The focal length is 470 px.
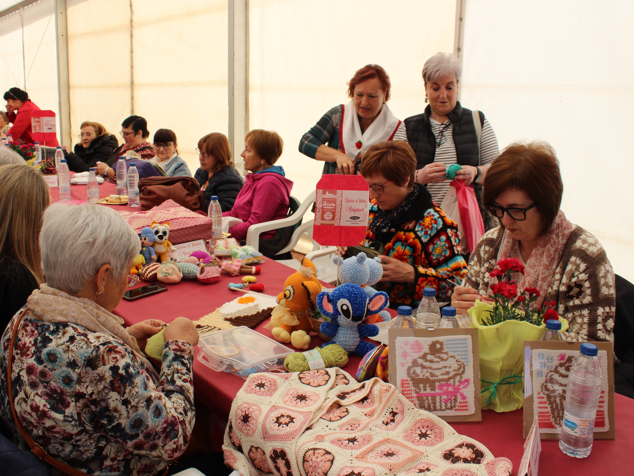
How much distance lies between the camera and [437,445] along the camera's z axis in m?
1.17

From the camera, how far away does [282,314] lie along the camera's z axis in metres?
1.80

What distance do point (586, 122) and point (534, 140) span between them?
35 cm

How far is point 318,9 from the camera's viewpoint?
5.43 m

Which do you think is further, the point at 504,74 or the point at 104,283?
the point at 504,74

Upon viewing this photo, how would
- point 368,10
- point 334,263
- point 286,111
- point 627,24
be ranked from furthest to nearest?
point 286,111, point 368,10, point 627,24, point 334,263

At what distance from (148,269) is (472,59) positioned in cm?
319

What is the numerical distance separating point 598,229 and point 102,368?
3550 mm

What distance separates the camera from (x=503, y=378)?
1337 millimetres

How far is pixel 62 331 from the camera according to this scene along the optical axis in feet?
3.83

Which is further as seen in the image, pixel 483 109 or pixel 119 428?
pixel 483 109

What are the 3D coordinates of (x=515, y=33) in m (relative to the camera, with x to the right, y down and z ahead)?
(1.55, -1.60, 3.71)

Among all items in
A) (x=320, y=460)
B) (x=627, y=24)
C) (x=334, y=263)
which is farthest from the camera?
(x=627, y=24)

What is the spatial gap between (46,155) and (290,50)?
311 centimetres

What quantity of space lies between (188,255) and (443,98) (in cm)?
194

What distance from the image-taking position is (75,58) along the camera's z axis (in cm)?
1120

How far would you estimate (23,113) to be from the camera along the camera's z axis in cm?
701

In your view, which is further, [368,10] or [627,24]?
[368,10]

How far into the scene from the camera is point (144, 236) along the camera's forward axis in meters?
2.56

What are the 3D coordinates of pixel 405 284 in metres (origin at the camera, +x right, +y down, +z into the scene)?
(0.46, 0.24, 2.44)

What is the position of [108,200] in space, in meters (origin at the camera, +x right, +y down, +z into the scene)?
(-1.84, -0.33, 4.10)

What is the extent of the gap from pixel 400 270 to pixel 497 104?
234cm

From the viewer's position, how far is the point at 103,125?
32.6 feet
